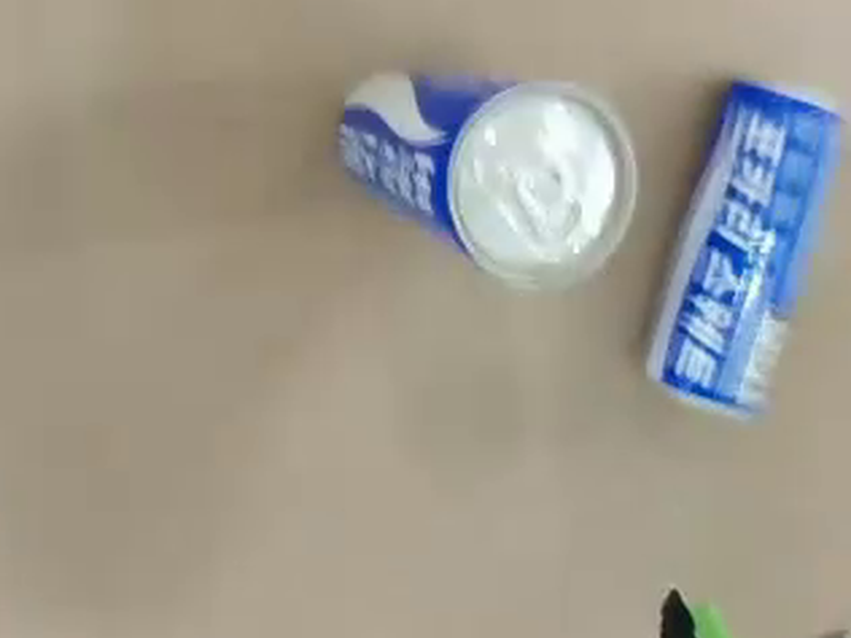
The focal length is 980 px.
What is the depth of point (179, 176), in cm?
34.3
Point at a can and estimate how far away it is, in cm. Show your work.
Pixel: (515, 168)
Edge pixels: (480, 268), (491, 82)
Apparent size = sqrt((491 - 480)**2 + (268 - 82)**2) = 186 px
Actual size ~ 4.7 cm
Depth = focal length * actual size / apparent size = 980 * 4.7 / 186 = 24.8 cm
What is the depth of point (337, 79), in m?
0.343
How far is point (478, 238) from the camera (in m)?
0.238
